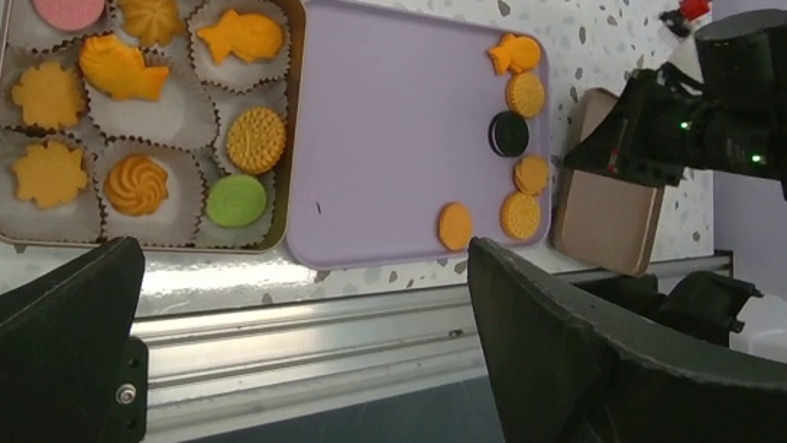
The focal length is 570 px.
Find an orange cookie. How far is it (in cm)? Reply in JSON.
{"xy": [454, 225], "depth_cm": 52.4}
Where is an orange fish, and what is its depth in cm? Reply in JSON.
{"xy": [518, 54], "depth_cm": 56.3}
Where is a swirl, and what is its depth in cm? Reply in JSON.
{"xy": [136, 184], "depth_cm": 37.7}
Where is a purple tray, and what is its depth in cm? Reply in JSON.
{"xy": [402, 91], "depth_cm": 50.5}
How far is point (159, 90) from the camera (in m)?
0.388
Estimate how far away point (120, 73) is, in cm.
35.7
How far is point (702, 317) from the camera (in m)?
0.511
